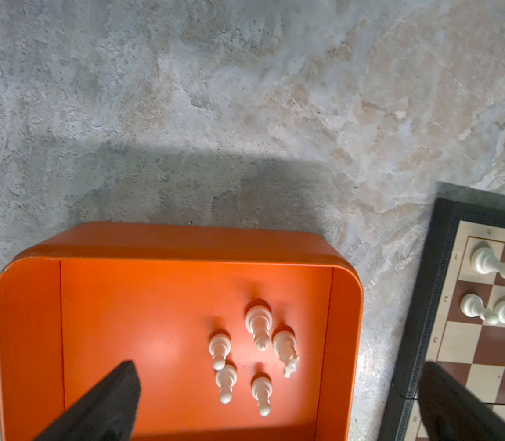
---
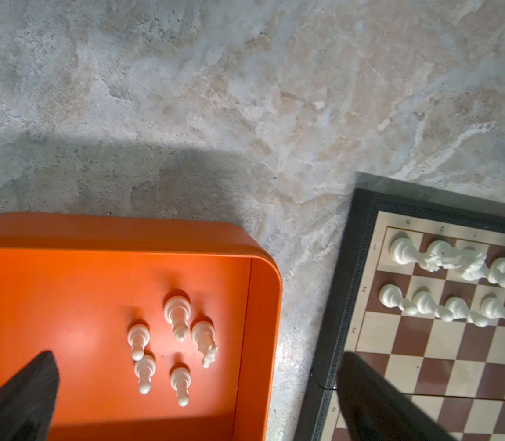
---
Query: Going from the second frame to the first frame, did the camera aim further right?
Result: no
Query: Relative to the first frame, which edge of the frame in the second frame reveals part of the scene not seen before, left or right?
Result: right
